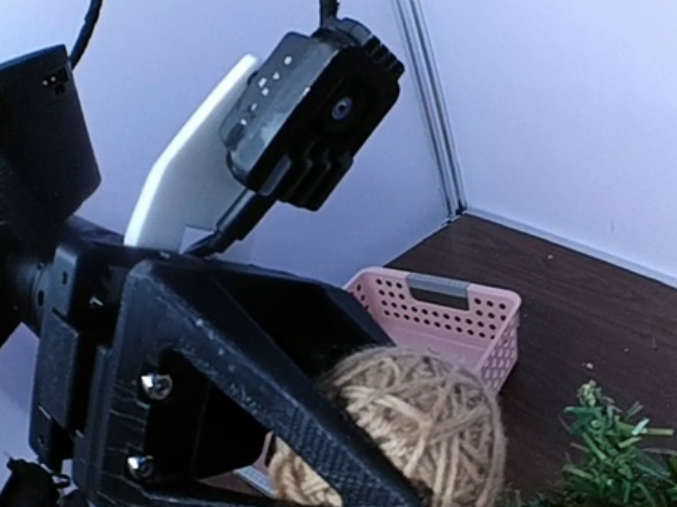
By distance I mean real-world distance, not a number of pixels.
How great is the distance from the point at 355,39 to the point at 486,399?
0.094 metres

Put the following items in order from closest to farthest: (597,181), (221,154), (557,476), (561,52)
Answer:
(221,154), (557,476), (561,52), (597,181)

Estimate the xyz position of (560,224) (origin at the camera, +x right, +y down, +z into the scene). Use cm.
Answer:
(33.0, -4.6, 70.2)

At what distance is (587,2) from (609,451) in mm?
550

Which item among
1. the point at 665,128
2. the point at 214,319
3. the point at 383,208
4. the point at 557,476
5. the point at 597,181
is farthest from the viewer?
the point at 383,208

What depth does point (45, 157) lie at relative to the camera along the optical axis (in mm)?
154

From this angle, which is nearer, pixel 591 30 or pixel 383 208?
pixel 591 30

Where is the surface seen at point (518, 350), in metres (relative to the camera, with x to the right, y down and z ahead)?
(0.203, 0.108, 0.535)

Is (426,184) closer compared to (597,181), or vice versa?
(597,181)

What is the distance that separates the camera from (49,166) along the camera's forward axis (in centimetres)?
15.7

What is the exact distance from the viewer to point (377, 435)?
0.093 m

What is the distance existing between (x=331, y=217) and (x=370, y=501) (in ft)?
2.266

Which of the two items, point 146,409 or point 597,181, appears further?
point 597,181

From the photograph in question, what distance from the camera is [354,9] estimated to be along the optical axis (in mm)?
688

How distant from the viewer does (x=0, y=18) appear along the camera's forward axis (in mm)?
442

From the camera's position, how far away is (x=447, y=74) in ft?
2.450

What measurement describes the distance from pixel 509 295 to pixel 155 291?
44.1 cm

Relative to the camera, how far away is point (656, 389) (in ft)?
1.381

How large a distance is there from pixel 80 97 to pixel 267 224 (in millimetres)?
314

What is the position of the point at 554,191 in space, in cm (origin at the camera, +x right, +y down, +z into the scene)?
(31.3, -9.2, 68.3)

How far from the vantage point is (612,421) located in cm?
11.9

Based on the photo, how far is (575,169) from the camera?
0.630 meters

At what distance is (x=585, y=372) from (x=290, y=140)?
1.522 feet
